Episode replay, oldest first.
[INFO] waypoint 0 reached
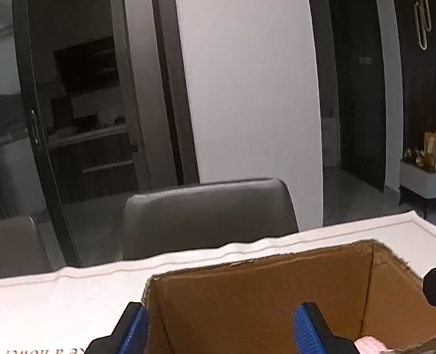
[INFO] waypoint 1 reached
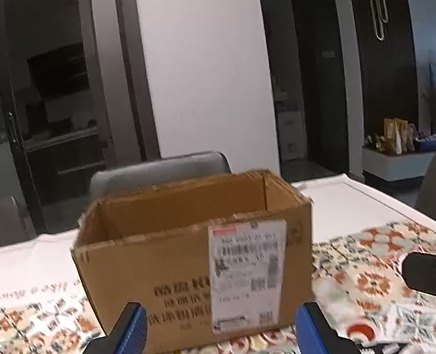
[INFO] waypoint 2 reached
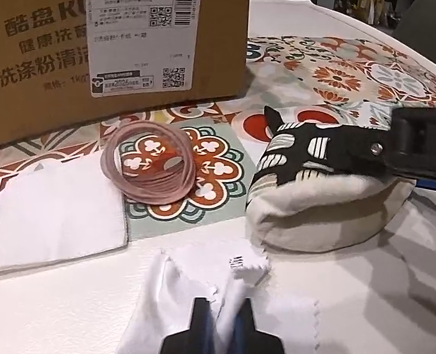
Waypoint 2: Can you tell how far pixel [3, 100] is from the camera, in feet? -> Looking through the camera, pixel [3, 100] is about 0.6 ft away.
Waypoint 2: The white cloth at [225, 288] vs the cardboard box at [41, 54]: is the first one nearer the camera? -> Yes.
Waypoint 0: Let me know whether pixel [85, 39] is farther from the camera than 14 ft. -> No.
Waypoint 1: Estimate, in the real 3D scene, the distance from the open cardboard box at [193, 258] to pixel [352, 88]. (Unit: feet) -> The direct distance between the open cardboard box at [193, 258] and pixel [352, 88] works out to 9.1 ft.
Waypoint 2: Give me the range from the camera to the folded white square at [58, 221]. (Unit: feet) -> The depth of the folded white square at [58, 221] is 0.5 ft.
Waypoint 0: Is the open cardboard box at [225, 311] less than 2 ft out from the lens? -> Yes.
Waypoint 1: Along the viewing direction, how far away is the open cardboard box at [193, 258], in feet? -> The estimated depth of the open cardboard box at [193, 258] from the camera is 0.9 ft.
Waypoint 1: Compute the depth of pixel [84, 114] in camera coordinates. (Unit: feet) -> Measured from the camera, pixel [84, 114] is 11.2 ft away.
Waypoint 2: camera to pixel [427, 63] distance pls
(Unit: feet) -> Pixel [427, 63] sits 1.3 ft from the camera.
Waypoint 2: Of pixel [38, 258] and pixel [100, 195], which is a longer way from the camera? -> Comparing pixel [38, 258] with pixel [100, 195], the object at greater depth is pixel [100, 195].
